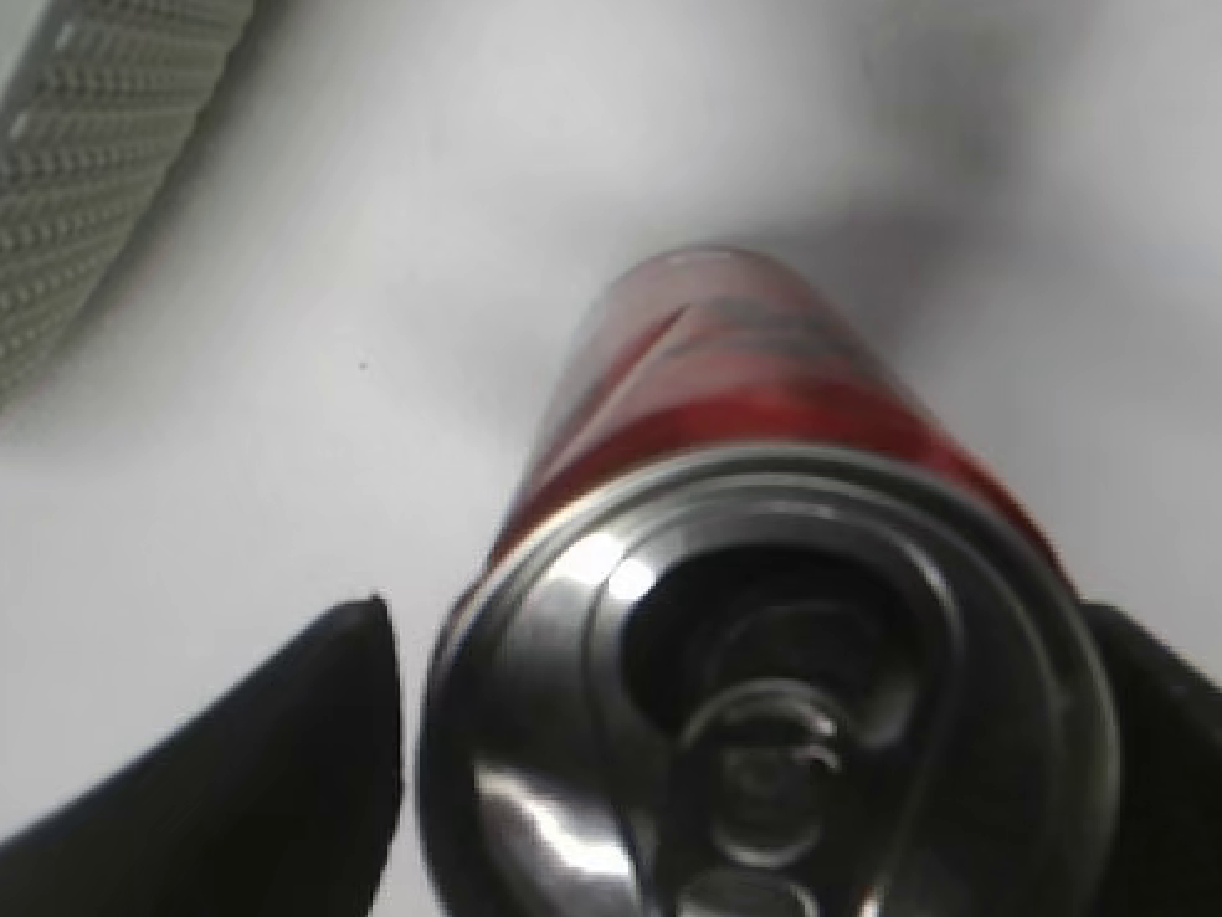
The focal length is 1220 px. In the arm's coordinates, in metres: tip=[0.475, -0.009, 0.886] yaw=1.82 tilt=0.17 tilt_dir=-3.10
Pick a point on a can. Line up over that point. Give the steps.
Can: at (763, 707)
Where the gripper would land: (713, 688)
Gap right in the picture ≈ 0.002 m
Gap up in the picture ≈ 0.015 m
Picture right, in the arm's axes = (cos(yaw), sin(yaw)) = (cos(1.82), sin(1.82)) = (-0.247, 0.969)
Picture up, in the arm's axes = (-sin(yaw), cos(yaw)) = (-0.969, -0.247)
Move = gap right × picture right + gap up × picture up = 0.002 × (-0.247, 0.969) + 0.015 × (-0.969, -0.247) = (-0.015, -0.002) m
Goal = tip + move = (0.475, -0.009) + (-0.015, -0.002) = (0.460, -0.011) m
Distance to move = √((-0.015)² + (-0.002)²) = 0.015 m
Lined up already (within 0.02 m)? 0.015 < 0.02, so yes
